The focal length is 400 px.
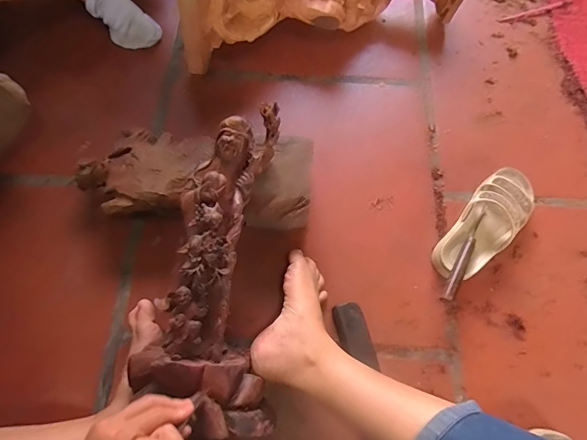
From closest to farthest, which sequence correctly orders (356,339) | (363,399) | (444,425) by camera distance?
(444,425) < (363,399) < (356,339)

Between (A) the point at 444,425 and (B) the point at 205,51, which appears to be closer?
(A) the point at 444,425

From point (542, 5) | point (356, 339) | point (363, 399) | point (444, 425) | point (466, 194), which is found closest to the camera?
point (444, 425)

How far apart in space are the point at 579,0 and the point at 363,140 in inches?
23.98

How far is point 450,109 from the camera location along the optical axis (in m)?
0.781

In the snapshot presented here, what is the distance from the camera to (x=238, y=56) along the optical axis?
79.6cm

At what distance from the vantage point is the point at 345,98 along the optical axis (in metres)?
0.796

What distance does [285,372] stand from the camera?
20.36 inches

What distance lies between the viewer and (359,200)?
0.704m

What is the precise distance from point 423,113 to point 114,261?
624 mm

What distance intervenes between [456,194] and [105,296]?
62.1cm

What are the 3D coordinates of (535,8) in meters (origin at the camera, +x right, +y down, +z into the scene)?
(0.529, -0.463, 0.875)

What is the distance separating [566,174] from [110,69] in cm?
90.1

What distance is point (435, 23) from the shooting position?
85.9 cm

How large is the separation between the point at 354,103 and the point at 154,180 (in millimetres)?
413

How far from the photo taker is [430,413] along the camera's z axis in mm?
446

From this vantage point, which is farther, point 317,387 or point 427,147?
point 427,147

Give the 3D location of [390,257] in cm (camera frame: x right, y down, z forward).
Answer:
(16.1, 6.1, 67.9)

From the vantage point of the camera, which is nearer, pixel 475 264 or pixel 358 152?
pixel 475 264

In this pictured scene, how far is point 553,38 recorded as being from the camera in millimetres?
840

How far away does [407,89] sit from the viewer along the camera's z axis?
804 mm

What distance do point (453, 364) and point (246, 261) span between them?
34.8 cm

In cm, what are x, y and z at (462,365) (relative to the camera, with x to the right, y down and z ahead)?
(25.1, 21.6, 61.1)
